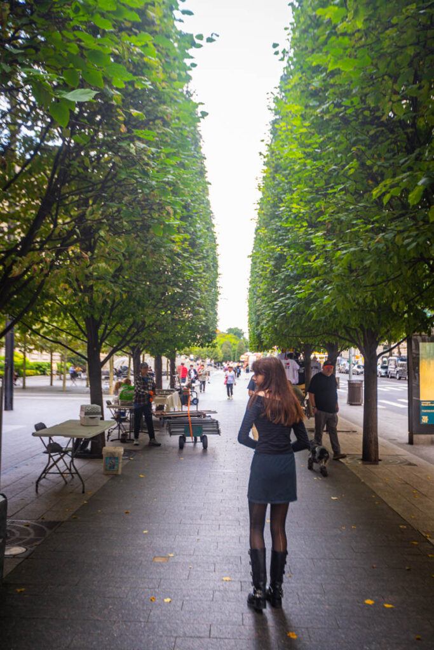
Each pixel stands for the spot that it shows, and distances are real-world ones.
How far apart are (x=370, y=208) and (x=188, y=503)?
498cm

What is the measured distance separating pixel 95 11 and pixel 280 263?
12873 mm

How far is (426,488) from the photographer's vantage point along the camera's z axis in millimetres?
9031

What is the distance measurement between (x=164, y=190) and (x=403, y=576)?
17.3ft

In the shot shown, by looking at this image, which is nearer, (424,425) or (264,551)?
(264,551)

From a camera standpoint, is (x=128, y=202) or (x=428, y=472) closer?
(x=128, y=202)

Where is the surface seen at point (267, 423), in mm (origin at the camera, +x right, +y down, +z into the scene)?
(435, 856, 4469)

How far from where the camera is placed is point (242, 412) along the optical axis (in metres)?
22.7

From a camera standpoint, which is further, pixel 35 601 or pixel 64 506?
pixel 64 506

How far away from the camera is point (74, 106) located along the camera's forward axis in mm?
3191

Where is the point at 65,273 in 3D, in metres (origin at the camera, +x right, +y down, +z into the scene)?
(-2.12, -0.72, 7.22)

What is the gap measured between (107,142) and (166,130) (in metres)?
1.39

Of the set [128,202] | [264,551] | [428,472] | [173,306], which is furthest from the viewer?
[173,306]

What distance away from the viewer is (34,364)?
50.5 m

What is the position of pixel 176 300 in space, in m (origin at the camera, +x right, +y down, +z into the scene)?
(-1.28, -0.77, 16.27)

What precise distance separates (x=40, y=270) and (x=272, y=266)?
1056 cm

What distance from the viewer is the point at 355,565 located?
534cm

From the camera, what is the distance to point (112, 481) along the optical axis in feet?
30.3

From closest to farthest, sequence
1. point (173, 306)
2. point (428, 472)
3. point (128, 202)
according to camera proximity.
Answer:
1. point (128, 202)
2. point (428, 472)
3. point (173, 306)

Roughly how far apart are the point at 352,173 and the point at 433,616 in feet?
16.7

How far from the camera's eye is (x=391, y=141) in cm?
668

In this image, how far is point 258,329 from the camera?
29.0m

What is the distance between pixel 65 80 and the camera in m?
3.29
